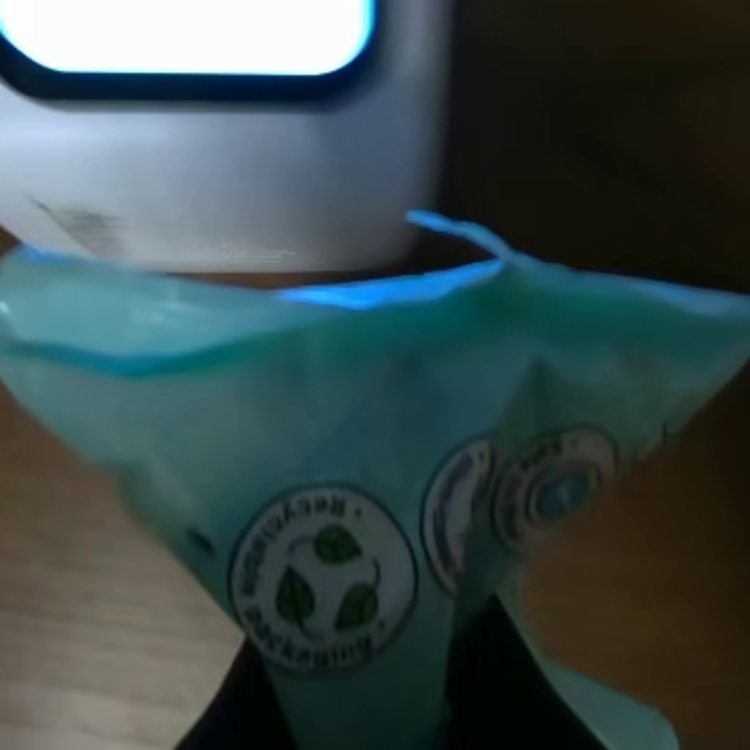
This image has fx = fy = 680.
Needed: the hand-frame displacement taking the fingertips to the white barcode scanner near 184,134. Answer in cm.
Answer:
left: 3.0, up: 6.0, forward: 4.7
